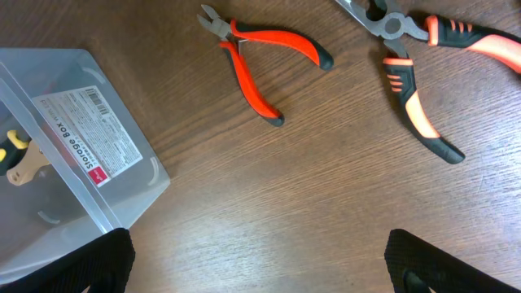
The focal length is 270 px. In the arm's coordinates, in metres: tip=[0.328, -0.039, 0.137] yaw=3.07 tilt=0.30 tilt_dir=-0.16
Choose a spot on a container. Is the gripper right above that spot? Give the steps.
Container: at (89, 194)
Going straight down, the gripper lands at: (310, 121)
Gap right in the picture ≈ -0.150 m
Gap up in the picture ≈ -0.043 m
Picture right, in the arm's axes = (cos(yaw), sin(yaw)) = (cos(3.07), sin(3.07)) = (-0.997, 0.072)
Picture up, in the arm's axes = (-sin(yaw), cos(yaw)) = (-0.072, -0.997)
Move = gap right × picture right + gap up × picture up = -0.150 × (-0.997, 0.072) + (-0.043) × (-0.072, -0.997) = (0.153, 0.032) m
Goal = tip + move = (0.328, -0.039) + (0.153, 0.032) = (0.481, -0.007) m
Length of the move = √(0.153² + 0.032²) = 0.156 m
Lined up (within 0.02 m)? 0.156 ≥ 0.02, so no
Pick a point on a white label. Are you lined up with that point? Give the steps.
White label: at (78, 114)
Going straight down, the gripper lands at: (310, 121)
Gap right in the picture ≈ -0.185 m
Gap up in the picture ≈ 0.007 m
Picture right, in the arm's axes = (cos(yaw), sin(yaw)) = (cos(3.07), sin(3.07)) = (-0.997, 0.072)
Picture up, in the arm's axes = (-sin(yaw), cos(yaw)) = (-0.072, -0.997)
Move = gap right × picture right + gap up × picture up = -0.185 × (-0.997, 0.072) + 0.007 × (-0.072, -0.997) = (0.184, -0.020) m
Goal = tip + move = (0.328, -0.039) + (0.184, -0.020) = (0.512, -0.059) m
Length of the move = √(0.184² + (-0.020)²) = 0.185 m
Lined up (within 0.02 m)? 0.185 ≥ 0.02, so no
